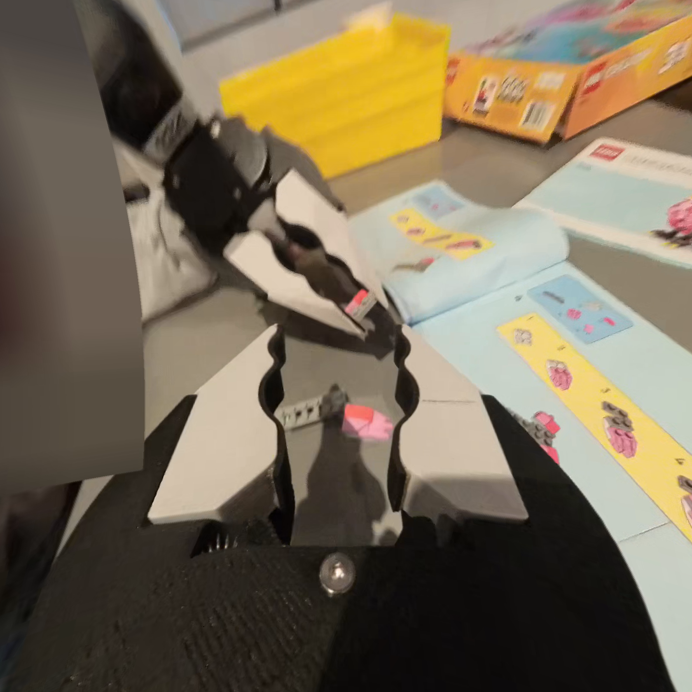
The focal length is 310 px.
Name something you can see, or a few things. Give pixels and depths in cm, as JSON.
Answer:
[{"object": "lego box", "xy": [574, 63], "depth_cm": 29.8}, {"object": "open instruction booklet", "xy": [574, 366], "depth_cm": 18.3}, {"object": "long grey plate", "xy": [301, 413], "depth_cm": 20.5}, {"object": "yellow bin", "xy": [339, 92], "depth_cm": 35.1}]

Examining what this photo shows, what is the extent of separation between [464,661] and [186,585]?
1.63 inches

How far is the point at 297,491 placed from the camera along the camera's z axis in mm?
176

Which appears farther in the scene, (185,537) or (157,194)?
(157,194)

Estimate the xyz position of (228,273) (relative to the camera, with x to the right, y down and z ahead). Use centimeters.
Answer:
(-7.5, -4.5, 19.8)

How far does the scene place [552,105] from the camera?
317 mm

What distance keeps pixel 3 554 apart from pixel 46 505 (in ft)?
0.118

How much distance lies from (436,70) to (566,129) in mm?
150

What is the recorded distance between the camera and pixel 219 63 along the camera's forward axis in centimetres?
223.5

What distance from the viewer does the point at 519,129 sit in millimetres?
349

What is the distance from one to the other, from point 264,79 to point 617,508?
62.8 cm

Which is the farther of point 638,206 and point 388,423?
point 638,206

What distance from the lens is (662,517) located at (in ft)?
0.436

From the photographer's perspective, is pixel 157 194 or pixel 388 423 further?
pixel 157 194

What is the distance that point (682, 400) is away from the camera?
0.523ft

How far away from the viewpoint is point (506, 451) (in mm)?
75

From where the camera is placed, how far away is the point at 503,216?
0.247 metres

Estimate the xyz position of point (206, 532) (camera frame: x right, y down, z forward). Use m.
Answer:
(-0.027, 0.036, 0.058)
